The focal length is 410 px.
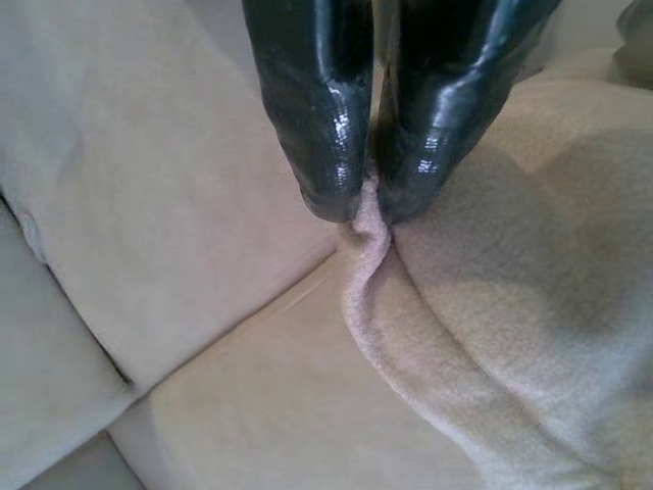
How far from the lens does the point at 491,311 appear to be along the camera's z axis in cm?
9.6

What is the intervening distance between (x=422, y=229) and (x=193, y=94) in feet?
0.856

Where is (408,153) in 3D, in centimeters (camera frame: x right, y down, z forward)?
(1.4, -1.6, 6.8)

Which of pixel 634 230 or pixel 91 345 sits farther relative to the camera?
pixel 91 345

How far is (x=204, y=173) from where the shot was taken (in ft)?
1.093

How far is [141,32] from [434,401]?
1.089ft

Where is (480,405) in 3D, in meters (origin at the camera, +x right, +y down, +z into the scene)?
(0.038, 0.038, 0.098)

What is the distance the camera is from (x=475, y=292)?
97mm

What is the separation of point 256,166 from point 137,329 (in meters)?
0.353

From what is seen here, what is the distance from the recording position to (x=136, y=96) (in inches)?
13.31

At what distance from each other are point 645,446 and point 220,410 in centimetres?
46.6

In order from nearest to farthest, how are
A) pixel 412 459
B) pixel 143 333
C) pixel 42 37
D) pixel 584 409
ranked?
pixel 584 409
pixel 412 459
pixel 42 37
pixel 143 333

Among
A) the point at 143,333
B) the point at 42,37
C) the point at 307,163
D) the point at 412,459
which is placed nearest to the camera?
the point at 307,163

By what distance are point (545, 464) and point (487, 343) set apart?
0.034 m

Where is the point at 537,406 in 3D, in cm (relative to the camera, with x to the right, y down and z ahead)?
(5.0, 3.7, 9.4)

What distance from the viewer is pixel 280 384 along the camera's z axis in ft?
1.263

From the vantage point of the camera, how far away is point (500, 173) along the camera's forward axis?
99 millimetres

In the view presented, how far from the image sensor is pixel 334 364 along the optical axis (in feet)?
1.064

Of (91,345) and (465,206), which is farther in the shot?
(91,345)

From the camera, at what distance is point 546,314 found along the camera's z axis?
0.299 feet

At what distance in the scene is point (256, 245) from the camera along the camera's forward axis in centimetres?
34.2

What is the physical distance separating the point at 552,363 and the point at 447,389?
0.024 meters
